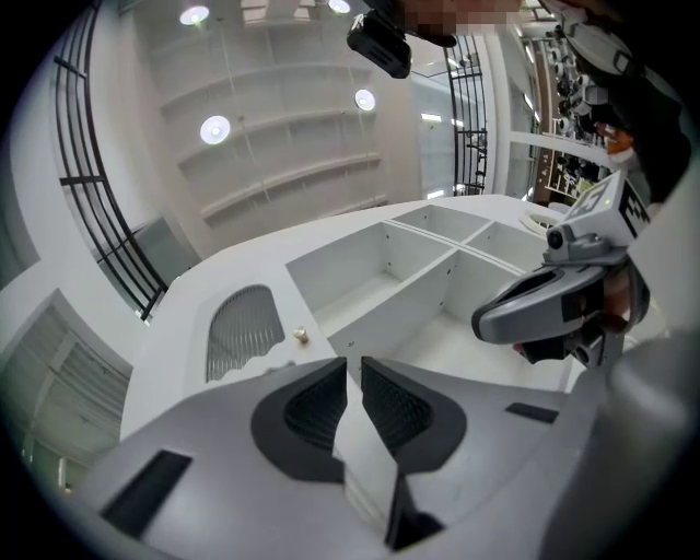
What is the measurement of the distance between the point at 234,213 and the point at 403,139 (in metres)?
4.495

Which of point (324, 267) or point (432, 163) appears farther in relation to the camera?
point (432, 163)

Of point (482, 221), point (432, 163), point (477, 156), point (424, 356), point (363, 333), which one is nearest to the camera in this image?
point (363, 333)

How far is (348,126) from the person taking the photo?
10.543 ft

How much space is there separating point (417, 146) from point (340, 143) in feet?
6.324

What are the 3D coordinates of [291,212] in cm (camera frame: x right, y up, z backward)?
(-147.5, 162.7, -370.2)

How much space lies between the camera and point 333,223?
1427mm

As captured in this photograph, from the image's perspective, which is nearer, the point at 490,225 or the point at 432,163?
the point at 490,225

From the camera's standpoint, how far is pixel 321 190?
3.805 m

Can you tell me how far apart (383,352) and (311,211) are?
13.633 feet

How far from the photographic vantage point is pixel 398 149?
3.662 metres

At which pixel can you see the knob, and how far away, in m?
(301, 335), 0.242 m

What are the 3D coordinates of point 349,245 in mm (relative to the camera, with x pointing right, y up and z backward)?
(-11, 123, -582)

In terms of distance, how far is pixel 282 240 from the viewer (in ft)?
4.513

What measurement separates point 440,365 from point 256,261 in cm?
125.9

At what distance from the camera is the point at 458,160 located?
305.2 centimetres

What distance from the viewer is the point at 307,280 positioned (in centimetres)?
55.2

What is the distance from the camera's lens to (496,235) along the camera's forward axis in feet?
1.595
